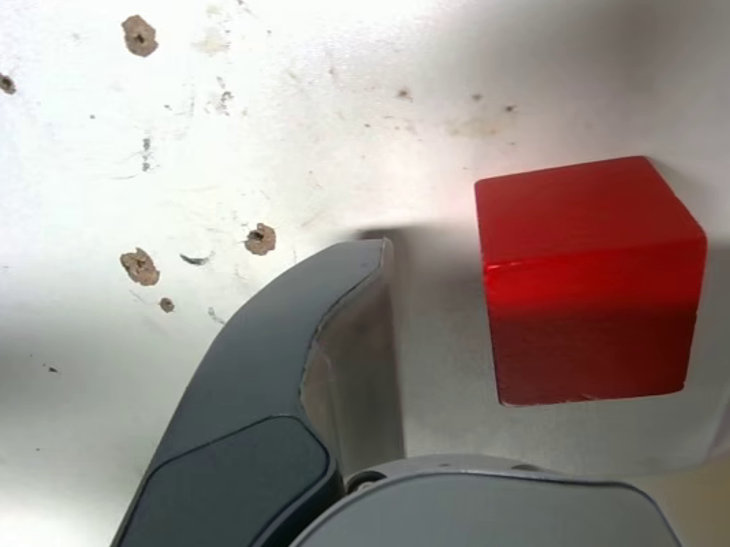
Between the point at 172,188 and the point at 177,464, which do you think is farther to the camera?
the point at 172,188

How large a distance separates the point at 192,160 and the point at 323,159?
34 millimetres

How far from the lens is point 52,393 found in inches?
7.85

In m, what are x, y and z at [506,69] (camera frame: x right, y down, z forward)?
(0.031, -0.045, 0.118)

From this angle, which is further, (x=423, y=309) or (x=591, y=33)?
(x=423, y=309)

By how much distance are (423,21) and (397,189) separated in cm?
3.9

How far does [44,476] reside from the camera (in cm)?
23.3

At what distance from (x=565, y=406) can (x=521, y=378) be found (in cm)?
7.4

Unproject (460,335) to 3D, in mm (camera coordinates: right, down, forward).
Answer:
(29, 19, 161)

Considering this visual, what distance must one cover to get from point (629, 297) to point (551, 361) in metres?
0.02

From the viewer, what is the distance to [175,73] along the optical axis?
0.13 metres

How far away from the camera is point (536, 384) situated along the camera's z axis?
110 millimetres

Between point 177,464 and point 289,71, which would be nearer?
point 177,464

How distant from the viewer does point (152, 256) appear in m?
0.16

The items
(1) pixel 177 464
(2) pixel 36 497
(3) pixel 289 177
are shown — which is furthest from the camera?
(2) pixel 36 497

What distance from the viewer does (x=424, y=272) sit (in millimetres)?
150

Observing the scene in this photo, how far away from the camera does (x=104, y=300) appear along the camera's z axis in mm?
170

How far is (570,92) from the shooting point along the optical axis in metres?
0.12

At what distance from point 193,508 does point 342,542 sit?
0.83 inches

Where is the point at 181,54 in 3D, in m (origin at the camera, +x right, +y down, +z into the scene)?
(-0.042, -0.050, 0.125)

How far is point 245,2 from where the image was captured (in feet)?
0.38

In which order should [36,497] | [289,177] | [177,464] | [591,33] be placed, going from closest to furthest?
[177,464] → [591,33] → [289,177] → [36,497]

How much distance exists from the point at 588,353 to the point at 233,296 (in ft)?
0.34
